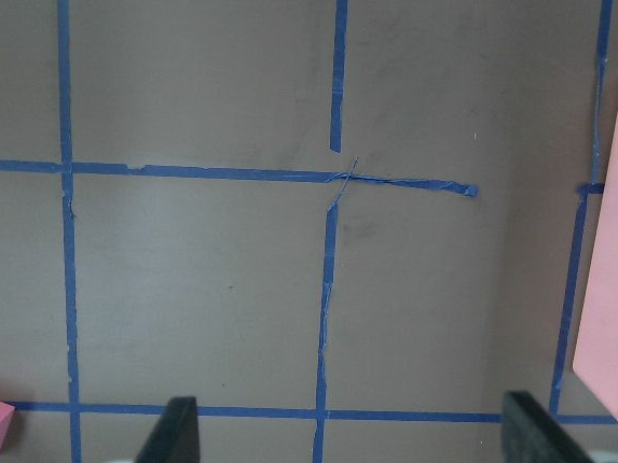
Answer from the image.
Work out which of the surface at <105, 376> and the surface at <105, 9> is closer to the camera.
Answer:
The closer one is the surface at <105, 9>.
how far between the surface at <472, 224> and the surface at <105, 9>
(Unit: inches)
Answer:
~15.0 inches
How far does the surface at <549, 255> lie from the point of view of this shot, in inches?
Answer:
18.8 inches from the camera.
